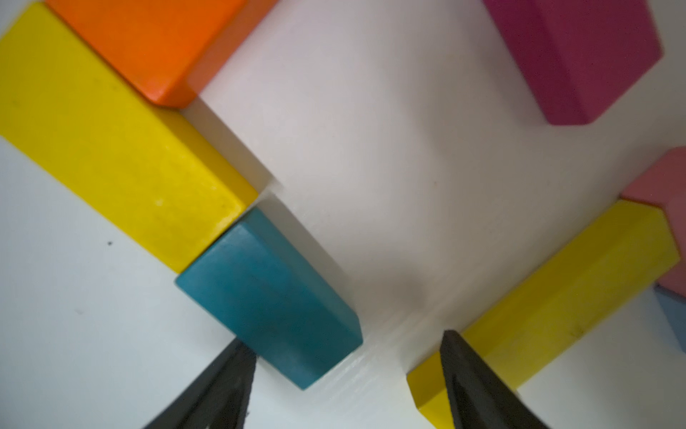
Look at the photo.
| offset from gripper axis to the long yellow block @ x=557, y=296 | right: 0.09 m, up: 0.02 m |
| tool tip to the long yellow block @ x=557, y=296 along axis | 0.01 m |
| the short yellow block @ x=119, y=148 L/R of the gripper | left |
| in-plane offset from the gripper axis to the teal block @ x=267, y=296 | left: 0.03 m, up: 0.03 m |
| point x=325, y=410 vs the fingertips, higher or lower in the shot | lower |
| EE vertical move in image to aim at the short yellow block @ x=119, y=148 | up |
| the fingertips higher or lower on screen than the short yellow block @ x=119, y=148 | lower |
